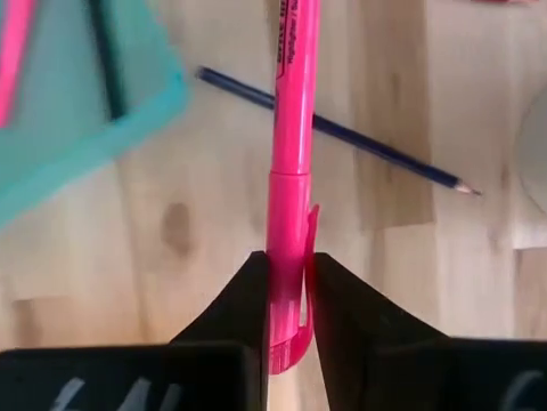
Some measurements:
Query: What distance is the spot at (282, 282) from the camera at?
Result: roughly 0.102 metres
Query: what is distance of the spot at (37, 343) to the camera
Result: roughly 0.229 metres
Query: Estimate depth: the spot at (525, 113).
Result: roughly 0.212 metres
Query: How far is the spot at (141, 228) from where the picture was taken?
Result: roughly 0.221 metres
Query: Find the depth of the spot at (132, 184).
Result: roughly 0.219 metres
